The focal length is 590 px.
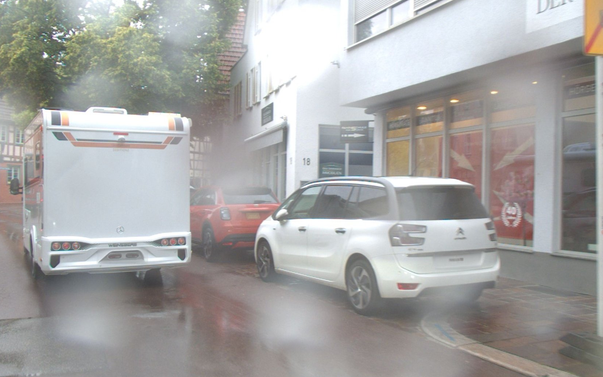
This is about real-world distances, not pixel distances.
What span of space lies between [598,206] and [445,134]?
10.3 ft

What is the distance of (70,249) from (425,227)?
16.1 ft

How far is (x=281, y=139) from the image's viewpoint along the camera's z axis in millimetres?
18468

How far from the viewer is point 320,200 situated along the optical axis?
325 inches

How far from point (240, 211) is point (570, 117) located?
622 centimetres

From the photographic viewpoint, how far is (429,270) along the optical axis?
22.2ft

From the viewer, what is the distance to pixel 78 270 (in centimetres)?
833

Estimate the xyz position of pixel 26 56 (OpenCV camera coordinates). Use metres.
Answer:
(-9.77, -4.47, 20.83)

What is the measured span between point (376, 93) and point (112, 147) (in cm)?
570

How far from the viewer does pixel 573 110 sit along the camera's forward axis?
8.92 metres

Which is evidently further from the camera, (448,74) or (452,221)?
(448,74)

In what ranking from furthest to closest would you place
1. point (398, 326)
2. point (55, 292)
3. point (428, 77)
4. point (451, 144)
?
point (451, 144) → point (428, 77) → point (55, 292) → point (398, 326)

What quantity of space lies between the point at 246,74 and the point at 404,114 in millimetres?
12523

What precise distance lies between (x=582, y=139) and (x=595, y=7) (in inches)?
399

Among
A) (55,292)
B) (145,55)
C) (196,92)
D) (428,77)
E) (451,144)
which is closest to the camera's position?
(55,292)

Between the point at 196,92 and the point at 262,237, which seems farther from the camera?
the point at 196,92

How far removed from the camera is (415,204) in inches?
269

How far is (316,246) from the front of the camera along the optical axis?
27.1ft

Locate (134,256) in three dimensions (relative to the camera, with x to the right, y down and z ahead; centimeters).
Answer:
(-249, 96, 873)

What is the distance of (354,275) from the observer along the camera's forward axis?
7.27 metres

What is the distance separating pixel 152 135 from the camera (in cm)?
893

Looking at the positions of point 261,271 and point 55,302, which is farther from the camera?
point 261,271

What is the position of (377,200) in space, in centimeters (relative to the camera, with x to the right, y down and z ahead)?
(93, 14, 724)
